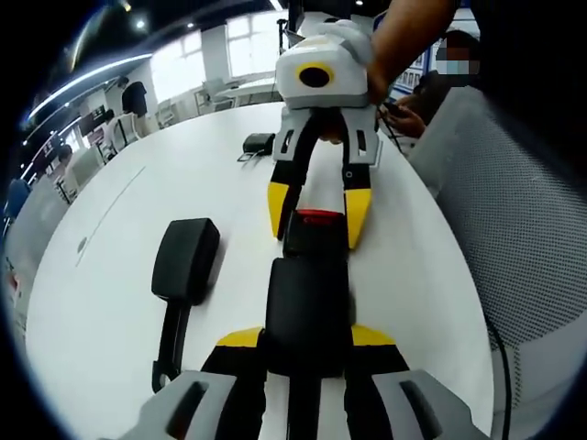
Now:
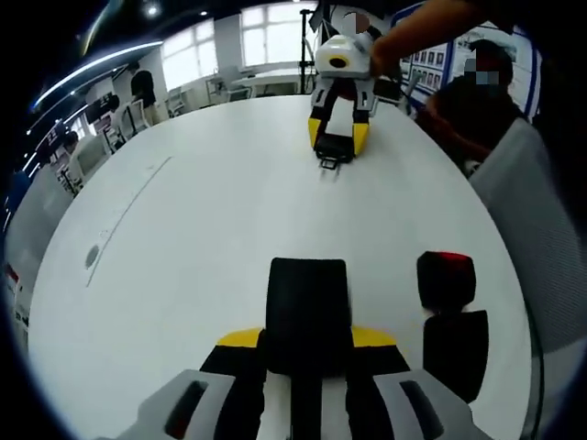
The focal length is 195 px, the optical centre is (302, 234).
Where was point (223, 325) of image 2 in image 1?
[146, 269]
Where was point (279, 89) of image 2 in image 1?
[263, 98]
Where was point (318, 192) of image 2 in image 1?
[235, 176]
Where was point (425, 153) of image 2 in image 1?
hidden
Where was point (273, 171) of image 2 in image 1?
[210, 166]
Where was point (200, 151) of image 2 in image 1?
[167, 157]
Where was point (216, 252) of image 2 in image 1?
[155, 223]
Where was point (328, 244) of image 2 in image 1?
[226, 211]
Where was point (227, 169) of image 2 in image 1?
[179, 168]
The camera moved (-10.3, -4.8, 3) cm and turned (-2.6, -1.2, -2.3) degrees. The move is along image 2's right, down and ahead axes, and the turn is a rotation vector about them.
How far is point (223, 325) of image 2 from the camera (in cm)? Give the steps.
Match in image 1: (146, 269)
Lens distortion: too large to triangulate
Estimated depth ≈ 13.0 cm
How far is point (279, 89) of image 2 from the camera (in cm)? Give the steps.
Match in image 1: (263, 98)
Lens distortion: too large to triangulate
Estimated depth ≈ 185.7 cm
